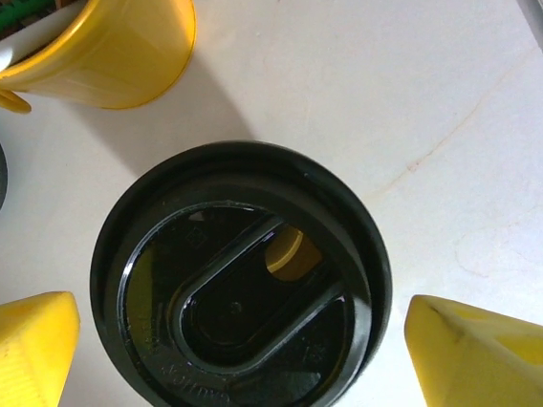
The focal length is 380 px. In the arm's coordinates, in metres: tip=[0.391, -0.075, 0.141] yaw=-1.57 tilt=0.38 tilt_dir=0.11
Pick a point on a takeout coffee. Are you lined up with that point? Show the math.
Takeout coffee: at (240, 283)
Going straight down, the gripper lands at: (244, 302)
Offset right in the image ≈ -0.001 m
Offset up in the image ≈ 0.005 m
Image right, in the arm's axes = (cos(yaw), sin(yaw)) = (cos(-1.57), sin(-1.57)) = (0.001, -1.000)
Image up, in the arm's axes = (-sin(yaw), cos(yaw)) = (1.000, 0.001)
Move = offset right × image right + offset up × image up = -0.001 × (0.001, -1.000) + 0.005 × (1.000, 0.001) = (0.005, 0.001) m
Target = tip + move = (0.391, -0.075) + (0.005, 0.001) = (0.396, -0.074) m
Length of the move = √(0.005² + 0.001²) = 0.005 m
Lined up (within 0.02 m)? 0.005 < 0.02, so yes
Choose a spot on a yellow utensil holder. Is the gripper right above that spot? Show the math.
Yellow utensil holder: at (116, 34)
Going straight down, the gripper lands at: (244, 302)
Offset right in the image ≈ -0.044 m
Offset up in the image ≈ 0.077 m
Image right, in the arm's axes = (cos(yaw), sin(yaw)) = (cos(-1.57), sin(-1.57)) = (0.001, -1.000)
Image up, in the arm's axes = (-sin(yaw), cos(yaw)) = (1.000, 0.001)
Move = offset right × image right + offset up × image up = -0.044 × (0.001, -1.000) + 0.077 × (1.000, 0.001) = (0.077, 0.044) m
Target = tip + move = (0.391, -0.075) + (0.077, 0.044) = (0.468, -0.031) m
Length of the move = √(0.077² + 0.044²) = 0.089 m
Lined up (within 0.02 m)? 0.089 ≥ 0.02, so no
